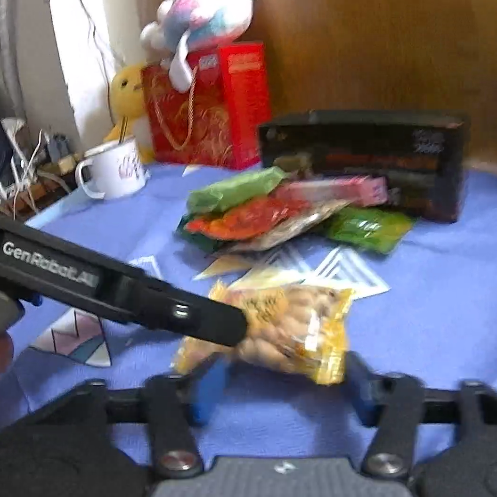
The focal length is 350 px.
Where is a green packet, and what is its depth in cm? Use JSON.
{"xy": [221, 195], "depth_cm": 28.4}
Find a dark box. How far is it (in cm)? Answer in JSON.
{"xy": [415, 149], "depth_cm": 26.0}
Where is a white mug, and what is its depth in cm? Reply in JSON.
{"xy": [117, 172], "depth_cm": 47.6}
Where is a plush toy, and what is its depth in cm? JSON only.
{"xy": [211, 10], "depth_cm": 37.9}
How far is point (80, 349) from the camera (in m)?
0.21
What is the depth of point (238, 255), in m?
0.28
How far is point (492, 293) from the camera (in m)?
0.18
